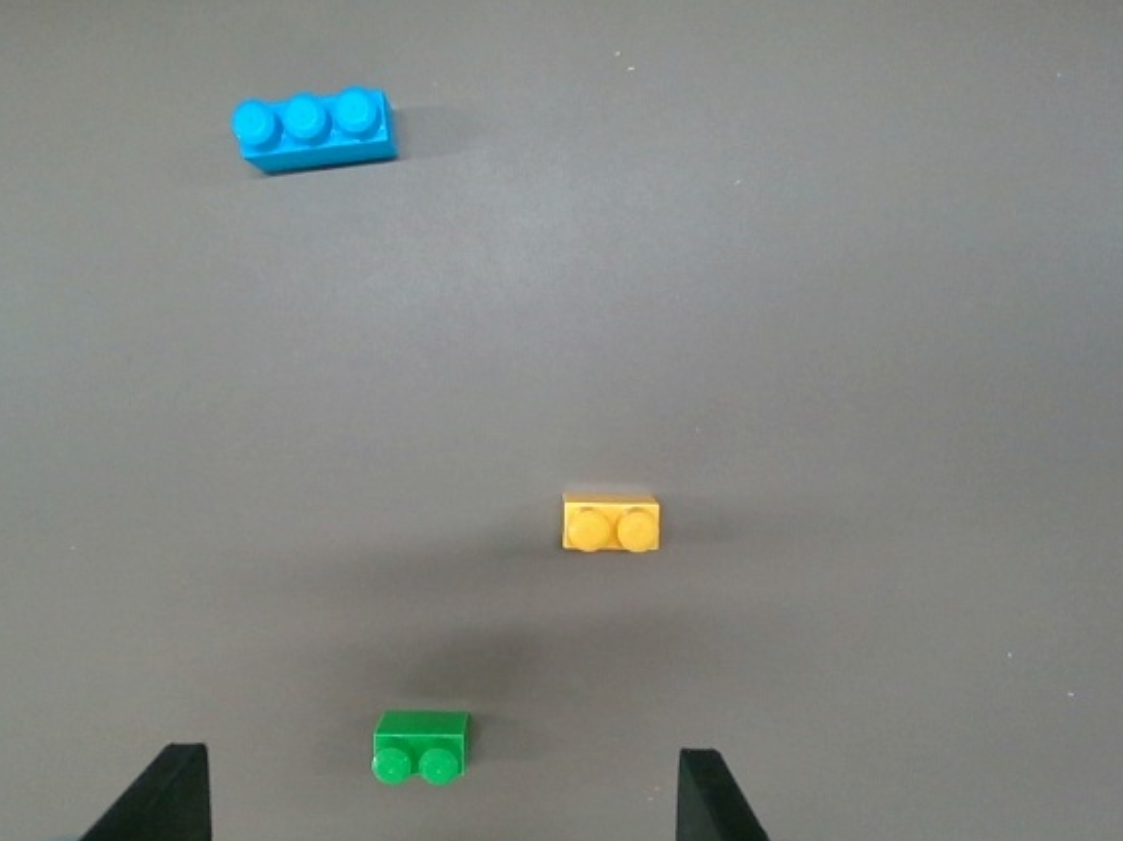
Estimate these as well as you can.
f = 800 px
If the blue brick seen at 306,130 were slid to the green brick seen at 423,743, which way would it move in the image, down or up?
down
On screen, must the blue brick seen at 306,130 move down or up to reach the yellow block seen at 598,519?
down
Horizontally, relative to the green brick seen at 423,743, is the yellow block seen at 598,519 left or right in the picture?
right
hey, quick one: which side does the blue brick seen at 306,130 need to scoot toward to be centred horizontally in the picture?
right
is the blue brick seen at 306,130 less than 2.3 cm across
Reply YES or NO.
NO
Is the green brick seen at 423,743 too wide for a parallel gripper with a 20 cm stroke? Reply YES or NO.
NO
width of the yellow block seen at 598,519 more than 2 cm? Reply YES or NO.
YES
